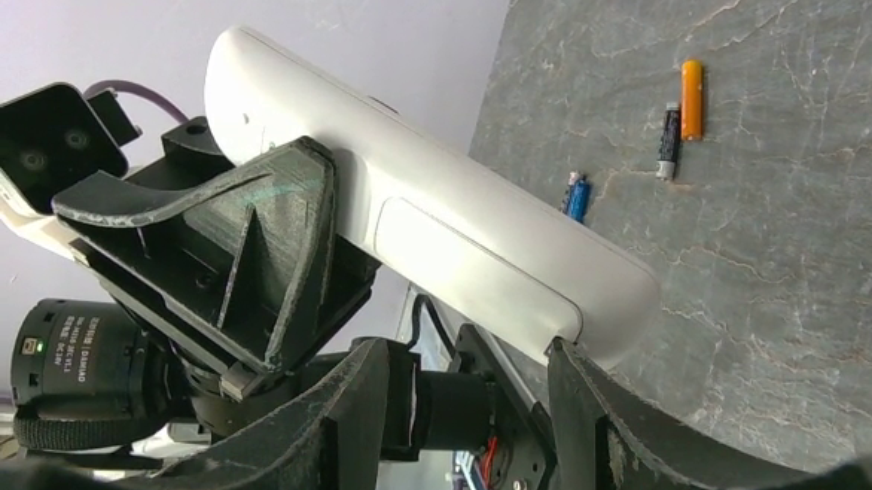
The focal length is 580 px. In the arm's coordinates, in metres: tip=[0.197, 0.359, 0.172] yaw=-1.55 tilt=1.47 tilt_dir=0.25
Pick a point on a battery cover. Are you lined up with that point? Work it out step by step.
Battery cover: pixel (447, 243)
Spot straight below the gripper: (870, 403)
Gap right in the picture ≈ 0.009 m (as if seen from straight overhead; perspective puts the point's pixel left of the landing spot)
Gap up in the picture ≈ 0.026 m
Picture right, in the arm's axes = (cos(yaw), sin(yaw)) = (cos(-1.55), sin(-1.55)) = (0.021, -1.000)
Picture up, in the arm's axes = (-sin(yaw), cos(yaw)) = (1.000, 0.021)
Move = gap right * picture right + gap up * picture up = 0.009 * (0.021, -1.000) + 0.026 * (1.000, 0.021) = (0.026, -0.008) m
Target = tip + move = (0.197, 0.359) + (0.026, -0.008) = (0.223, 0.351) m
Distance to move = sqrt(0.026^2 + (-0.008)^2) = 0.027 m
Lined up (within 0.02 m)? 0.027 >= 0.02, so no
